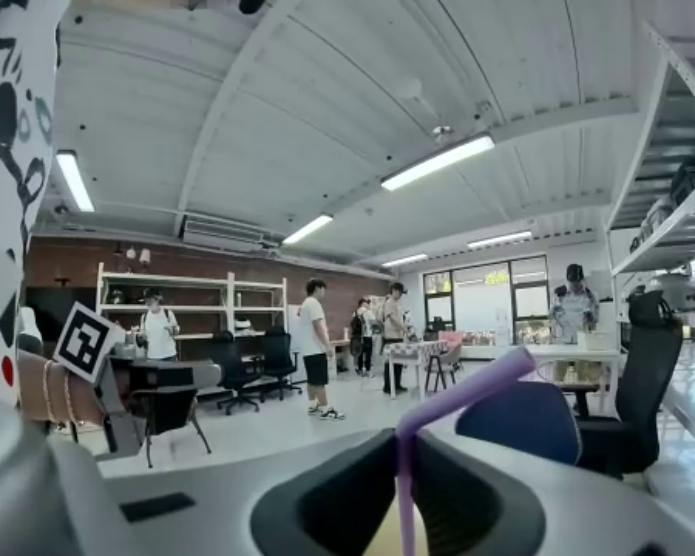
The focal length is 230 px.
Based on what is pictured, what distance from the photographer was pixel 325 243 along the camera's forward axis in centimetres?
522.6

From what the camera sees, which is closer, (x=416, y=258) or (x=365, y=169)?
(x=365, y=169)

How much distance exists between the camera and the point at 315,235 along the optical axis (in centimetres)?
486.3

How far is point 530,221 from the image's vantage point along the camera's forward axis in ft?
11.768

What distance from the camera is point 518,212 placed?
10.645ft

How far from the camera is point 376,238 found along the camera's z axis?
5048mm

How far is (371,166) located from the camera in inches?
107.57

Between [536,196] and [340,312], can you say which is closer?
[536,196]

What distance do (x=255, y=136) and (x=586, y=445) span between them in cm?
335.2

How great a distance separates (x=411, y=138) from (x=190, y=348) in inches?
179.65

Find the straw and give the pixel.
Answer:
(405, 501)

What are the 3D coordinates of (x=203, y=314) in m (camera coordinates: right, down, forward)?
(-2.675, 0.585, 4.126)

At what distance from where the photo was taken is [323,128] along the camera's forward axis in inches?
87.64

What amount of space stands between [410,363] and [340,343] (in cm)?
271.5

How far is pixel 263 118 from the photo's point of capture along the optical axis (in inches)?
81.60

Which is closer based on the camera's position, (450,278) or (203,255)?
(203,255)

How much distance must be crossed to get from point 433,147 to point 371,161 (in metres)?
0.728

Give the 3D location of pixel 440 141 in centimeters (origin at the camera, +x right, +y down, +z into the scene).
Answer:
(72.7, -118.7, 176.9)
